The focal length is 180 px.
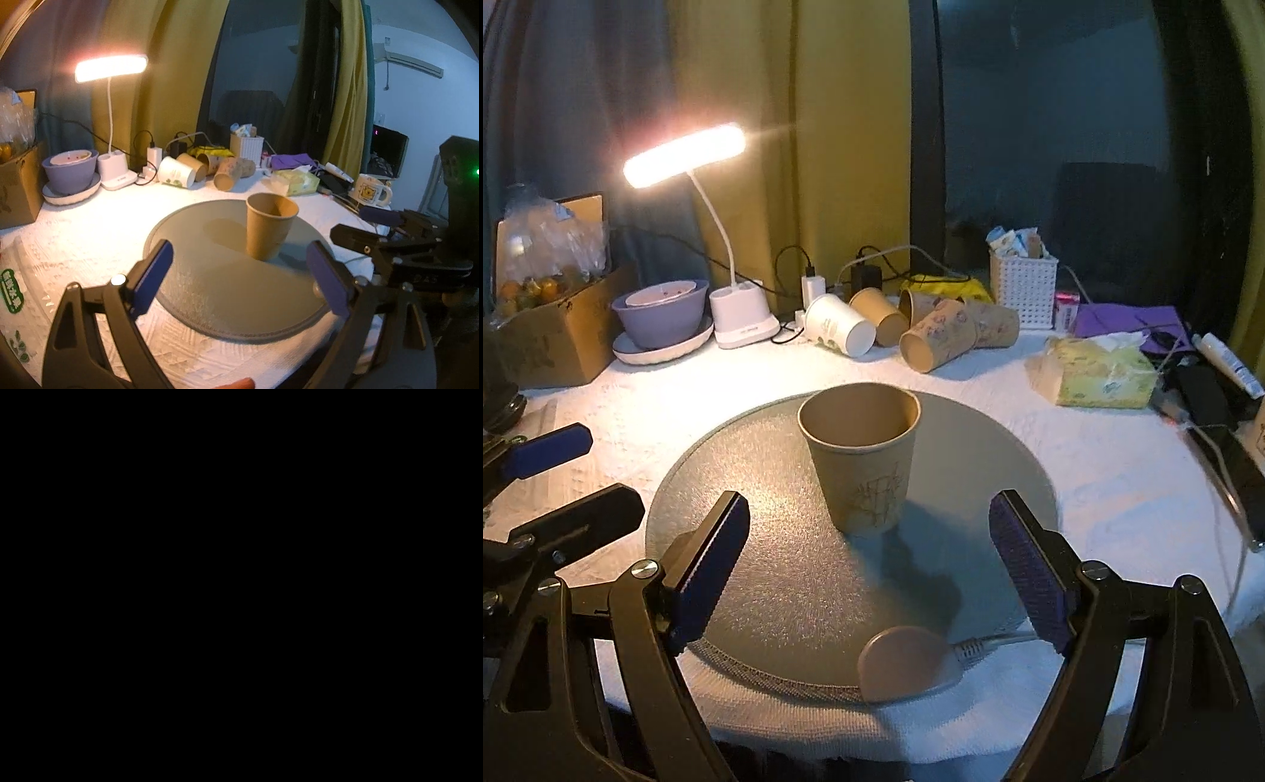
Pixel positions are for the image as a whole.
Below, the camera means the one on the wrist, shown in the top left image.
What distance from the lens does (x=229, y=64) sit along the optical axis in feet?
1.977

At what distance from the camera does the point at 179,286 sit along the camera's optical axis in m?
0.195

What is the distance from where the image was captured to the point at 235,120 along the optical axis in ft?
2.488

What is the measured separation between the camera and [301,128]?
1152 millimetres

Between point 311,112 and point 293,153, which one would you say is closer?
point 311,112

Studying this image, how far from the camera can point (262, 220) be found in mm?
220

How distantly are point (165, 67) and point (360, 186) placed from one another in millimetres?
682

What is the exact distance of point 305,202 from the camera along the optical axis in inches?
18.08

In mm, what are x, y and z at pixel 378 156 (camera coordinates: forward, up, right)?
(1374, 361, 1358)

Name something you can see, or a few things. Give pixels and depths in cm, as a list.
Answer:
- brown paper cup [270,229]: 22.5 cm
- round grey mat [209,299]: 18.5 cm

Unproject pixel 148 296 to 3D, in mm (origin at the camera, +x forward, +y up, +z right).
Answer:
(76, -53, -46)

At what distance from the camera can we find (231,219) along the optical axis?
0.346 meters

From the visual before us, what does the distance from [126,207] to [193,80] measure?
40.9 centimetres

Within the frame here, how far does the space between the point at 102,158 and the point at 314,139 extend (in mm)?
1188

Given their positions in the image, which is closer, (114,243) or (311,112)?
(114,243)

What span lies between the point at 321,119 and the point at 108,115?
1.175 metres

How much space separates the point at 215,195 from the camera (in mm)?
445

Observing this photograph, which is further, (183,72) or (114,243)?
(183,72)
